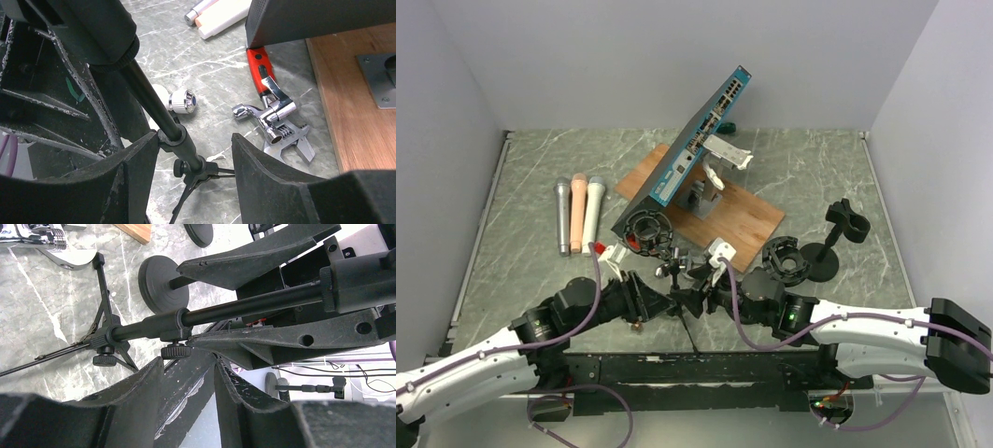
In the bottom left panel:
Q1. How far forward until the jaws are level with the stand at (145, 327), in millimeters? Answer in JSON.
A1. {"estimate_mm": 26}

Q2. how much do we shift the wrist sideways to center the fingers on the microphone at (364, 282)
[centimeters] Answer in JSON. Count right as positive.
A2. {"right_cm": 8.8}

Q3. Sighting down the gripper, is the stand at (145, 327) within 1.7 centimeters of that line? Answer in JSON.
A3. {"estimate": false}

